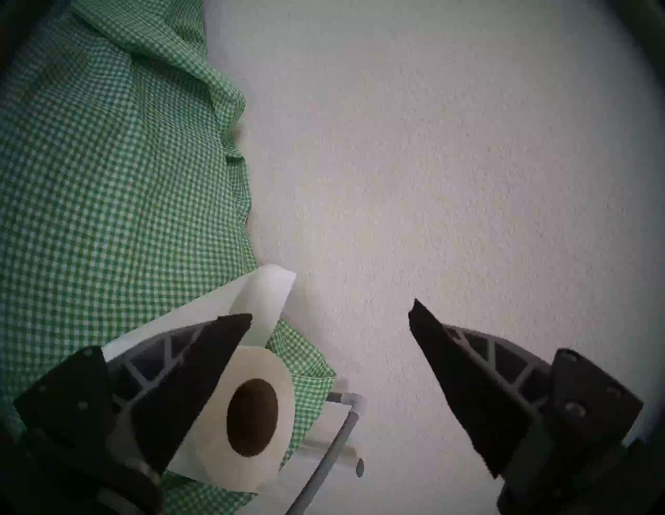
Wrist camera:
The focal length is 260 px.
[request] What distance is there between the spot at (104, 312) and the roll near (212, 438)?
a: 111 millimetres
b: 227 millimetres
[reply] a
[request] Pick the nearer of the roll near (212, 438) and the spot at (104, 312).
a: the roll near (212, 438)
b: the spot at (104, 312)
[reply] a
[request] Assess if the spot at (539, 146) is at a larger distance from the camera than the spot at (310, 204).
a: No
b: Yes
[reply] a
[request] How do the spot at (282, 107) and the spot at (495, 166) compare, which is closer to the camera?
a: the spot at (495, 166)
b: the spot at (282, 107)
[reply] a
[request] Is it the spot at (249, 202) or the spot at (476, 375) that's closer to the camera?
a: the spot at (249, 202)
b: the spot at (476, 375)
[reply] b
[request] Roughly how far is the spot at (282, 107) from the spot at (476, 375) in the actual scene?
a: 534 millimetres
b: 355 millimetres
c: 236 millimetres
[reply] b
